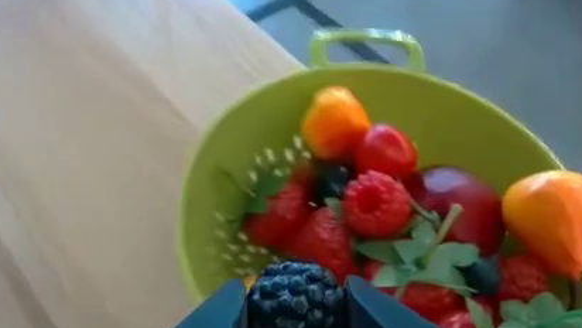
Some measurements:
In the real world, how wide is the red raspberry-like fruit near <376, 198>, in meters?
0.023 meters.
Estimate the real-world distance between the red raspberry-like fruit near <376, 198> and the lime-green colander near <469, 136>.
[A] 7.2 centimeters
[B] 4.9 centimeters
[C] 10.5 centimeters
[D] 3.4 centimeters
A
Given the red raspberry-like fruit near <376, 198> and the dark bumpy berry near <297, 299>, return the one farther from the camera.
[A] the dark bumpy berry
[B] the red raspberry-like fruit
B
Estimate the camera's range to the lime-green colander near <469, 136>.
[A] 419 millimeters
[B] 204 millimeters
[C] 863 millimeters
B
